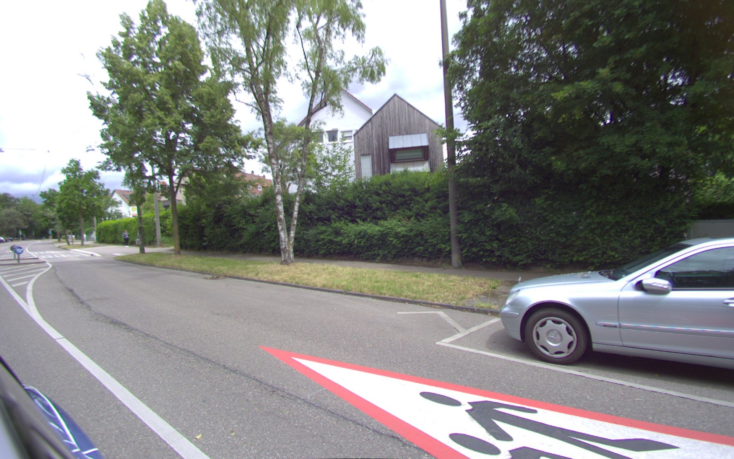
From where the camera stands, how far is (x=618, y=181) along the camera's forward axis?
9491 mm

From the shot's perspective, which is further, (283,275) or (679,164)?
(283,275)

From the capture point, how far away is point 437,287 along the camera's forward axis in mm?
8639

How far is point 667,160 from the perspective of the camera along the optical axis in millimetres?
8156

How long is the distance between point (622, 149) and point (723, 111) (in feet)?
6.57

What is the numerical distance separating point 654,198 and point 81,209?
177 ft

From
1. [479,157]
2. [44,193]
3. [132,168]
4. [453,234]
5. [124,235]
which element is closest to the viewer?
[479,157]

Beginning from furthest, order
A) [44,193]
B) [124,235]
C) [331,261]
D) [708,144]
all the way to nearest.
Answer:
[44,193], [124,235], [331,261], [708,144]

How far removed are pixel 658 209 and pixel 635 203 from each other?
451 mm

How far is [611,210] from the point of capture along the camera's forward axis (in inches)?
375

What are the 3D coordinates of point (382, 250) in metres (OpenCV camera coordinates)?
(0.81, 0.84, 14.79)

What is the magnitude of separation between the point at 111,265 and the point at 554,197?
21.6 metres

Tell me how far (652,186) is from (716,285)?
21.3ft

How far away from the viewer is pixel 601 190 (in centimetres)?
966

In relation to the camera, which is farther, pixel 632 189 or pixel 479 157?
pixel 479 157

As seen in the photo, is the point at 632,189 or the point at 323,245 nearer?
the point at 632,189

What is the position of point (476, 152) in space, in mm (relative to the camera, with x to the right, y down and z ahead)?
(3376, -2160, 11233)

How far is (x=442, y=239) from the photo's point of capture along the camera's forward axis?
42.2 ft

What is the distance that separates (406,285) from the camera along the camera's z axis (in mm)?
8992

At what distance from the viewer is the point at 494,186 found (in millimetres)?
11117

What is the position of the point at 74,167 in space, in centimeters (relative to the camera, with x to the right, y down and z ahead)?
(-3367, -695, 4476)

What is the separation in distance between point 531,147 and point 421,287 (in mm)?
4801

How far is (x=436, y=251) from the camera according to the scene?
13175 mm
